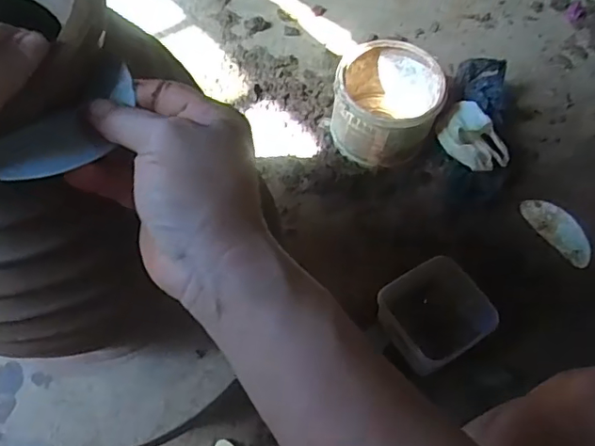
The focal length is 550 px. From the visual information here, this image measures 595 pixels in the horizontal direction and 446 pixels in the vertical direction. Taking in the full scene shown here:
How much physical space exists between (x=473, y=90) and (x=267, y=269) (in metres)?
0.78

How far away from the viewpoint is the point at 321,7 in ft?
3.76

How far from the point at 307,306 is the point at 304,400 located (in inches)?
1.80

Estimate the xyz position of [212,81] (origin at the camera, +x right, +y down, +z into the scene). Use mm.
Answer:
(-164, -272, 1057)

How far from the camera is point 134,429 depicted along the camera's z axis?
20.12 inches

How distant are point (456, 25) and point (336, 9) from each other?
24.9 cm

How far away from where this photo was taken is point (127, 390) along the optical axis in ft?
1.73

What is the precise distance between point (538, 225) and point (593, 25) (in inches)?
20.17

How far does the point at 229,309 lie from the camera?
0.906ft

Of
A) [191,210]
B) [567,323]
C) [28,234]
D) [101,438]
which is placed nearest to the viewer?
[191,210]

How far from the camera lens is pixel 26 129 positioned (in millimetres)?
292

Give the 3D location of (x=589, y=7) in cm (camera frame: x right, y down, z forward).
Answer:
(61.1, -45.0, 116.6)

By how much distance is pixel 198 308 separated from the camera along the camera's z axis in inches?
11.17

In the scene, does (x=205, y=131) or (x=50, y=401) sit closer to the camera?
(x=205, y=131)

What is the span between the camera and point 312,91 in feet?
3.40

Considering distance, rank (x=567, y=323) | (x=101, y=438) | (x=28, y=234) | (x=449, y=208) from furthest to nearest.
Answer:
1. (x=449, y=208)
2. (x=567, y=323)
3. (x=101, y=438)
4. (x=28, y=234)

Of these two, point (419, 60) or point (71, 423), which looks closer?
point (71, 423)

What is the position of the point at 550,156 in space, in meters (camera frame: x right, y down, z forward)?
(0.456, -0.120, 1.005)

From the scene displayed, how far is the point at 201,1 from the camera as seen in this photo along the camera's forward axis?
3.772 ft

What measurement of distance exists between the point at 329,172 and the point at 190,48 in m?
0.39

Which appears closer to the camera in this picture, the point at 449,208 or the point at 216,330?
the point at 216,330

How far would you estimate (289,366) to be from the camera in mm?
272

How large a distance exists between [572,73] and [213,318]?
1.06 m
